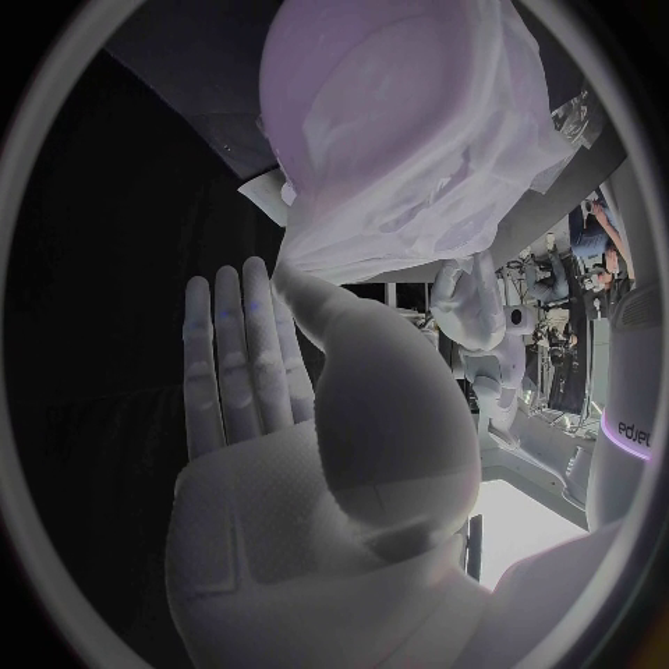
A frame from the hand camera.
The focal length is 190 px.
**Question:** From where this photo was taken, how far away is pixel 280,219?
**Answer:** approx. 13.9 inches

